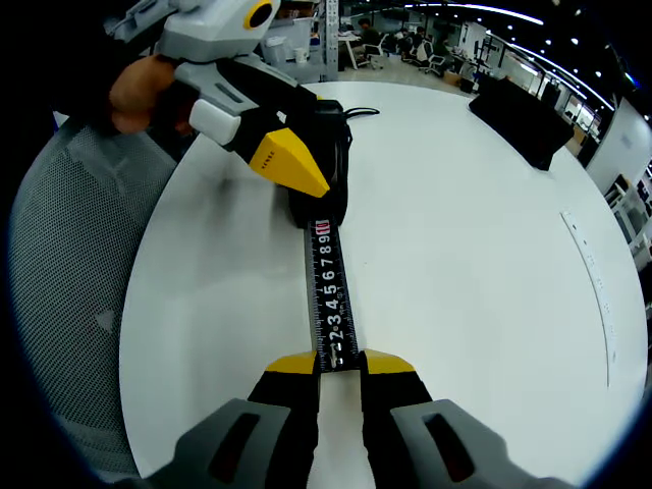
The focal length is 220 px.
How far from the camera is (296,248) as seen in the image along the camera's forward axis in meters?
0.164

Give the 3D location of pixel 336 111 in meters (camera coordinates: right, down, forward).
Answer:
(0.002, -0.093, 0.123)

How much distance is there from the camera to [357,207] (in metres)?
0.184

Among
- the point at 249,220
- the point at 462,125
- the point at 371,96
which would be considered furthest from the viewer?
the point at 371,96

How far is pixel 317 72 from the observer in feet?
2.308

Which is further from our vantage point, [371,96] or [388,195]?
[371,96]

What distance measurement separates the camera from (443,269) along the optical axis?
153 mm

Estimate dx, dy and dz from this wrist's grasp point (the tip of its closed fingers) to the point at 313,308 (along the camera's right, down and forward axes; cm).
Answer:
(-1.7, -2.5, 0.8)

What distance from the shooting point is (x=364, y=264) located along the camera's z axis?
15.6 cm

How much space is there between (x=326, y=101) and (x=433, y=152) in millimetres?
170

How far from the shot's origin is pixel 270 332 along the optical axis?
0.431 feet

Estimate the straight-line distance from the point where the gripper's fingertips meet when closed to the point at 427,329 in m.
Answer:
0.060

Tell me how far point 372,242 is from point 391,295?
0.146ft

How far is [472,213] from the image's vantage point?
0.600ft

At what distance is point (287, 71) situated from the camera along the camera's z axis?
0.684m

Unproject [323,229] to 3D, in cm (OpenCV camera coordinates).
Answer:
(-0.8, -1.5, 15.3)

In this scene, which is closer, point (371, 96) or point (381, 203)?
point (381, 203)

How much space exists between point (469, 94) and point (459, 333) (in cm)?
453.2

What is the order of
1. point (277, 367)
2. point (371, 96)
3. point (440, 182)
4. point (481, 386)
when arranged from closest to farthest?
point (277, 367)
point (481, 386)
point (440, 182)
point (371, 96)

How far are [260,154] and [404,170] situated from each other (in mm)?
158

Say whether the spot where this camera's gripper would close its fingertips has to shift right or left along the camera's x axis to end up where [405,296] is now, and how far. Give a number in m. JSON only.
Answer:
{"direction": "right", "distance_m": 0.046}

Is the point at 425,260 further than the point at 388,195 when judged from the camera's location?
No

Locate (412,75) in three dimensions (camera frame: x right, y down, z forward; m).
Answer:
(1.456, -3.270, 2.876)

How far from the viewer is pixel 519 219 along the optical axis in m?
0.182

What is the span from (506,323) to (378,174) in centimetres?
18.5

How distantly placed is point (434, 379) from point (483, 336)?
51 mm

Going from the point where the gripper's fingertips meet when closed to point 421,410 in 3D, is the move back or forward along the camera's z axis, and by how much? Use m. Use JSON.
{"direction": "back", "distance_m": 0.073}
